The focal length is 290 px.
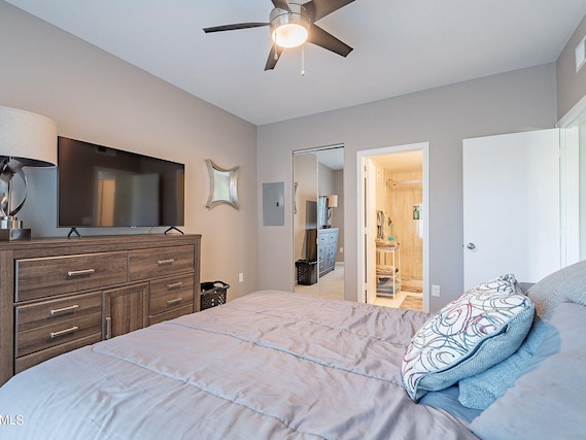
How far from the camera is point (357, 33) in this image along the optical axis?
7.93 ft

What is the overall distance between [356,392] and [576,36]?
325 cm

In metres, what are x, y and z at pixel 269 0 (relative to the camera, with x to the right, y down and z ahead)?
(-0.17, -1.52, 2.01)

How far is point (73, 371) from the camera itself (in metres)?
0.97

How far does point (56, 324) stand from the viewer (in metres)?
1.78

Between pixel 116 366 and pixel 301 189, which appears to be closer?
pixel 116 366

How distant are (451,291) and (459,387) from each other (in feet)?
9.07

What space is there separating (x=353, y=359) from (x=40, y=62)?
295 cm

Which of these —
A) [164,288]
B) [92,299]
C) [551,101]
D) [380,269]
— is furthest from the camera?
[380,269]

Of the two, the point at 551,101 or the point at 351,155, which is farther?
the point at 351,155

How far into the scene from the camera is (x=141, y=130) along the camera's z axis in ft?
9.44

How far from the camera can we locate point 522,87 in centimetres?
306

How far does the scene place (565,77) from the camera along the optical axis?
2691mm

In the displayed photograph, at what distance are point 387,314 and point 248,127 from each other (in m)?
3.63

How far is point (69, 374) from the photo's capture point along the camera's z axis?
95 centimetres

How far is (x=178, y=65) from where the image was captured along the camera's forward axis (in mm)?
2814

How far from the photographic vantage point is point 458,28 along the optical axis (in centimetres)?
239

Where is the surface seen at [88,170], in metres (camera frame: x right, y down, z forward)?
(-1.59, -0.38, 2.18)

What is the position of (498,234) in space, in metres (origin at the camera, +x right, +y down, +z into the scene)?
(2.02, 0.14, 2.97)

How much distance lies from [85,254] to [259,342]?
1462 millimetres

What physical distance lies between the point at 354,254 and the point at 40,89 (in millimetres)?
3589

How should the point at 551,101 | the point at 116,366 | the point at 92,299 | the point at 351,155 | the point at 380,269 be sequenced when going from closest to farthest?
the point at 116,366, the point at 92,299, the point at 551,101, the point at 351,155, the point at 380,269
